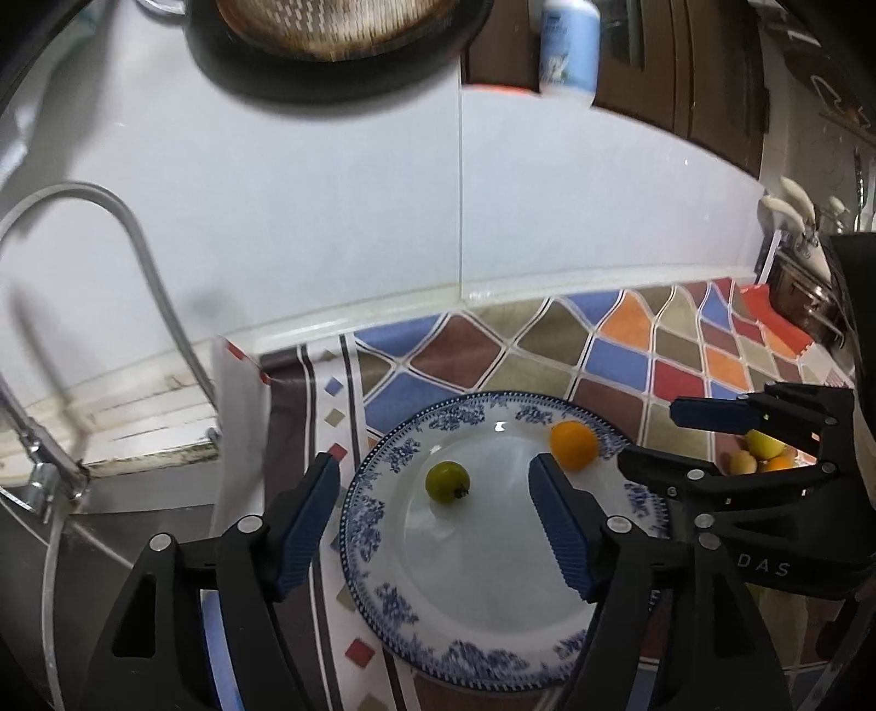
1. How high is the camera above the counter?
It's 208 mm up.
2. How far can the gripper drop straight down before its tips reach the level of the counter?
The drop is 95 mm.
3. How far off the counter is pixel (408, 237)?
It's 112 mm up.
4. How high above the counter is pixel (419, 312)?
It's 44 mm up.
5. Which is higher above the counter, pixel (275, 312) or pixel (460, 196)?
It's pixel (460, 196).
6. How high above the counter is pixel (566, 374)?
It's 0 mm up.
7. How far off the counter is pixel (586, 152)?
Its height is 196 mm.
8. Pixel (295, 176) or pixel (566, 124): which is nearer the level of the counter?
Pixel (295, 176) is lower.
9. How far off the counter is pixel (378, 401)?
It's 0 mm up.
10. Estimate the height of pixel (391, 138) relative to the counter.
Its height is 201 mm.
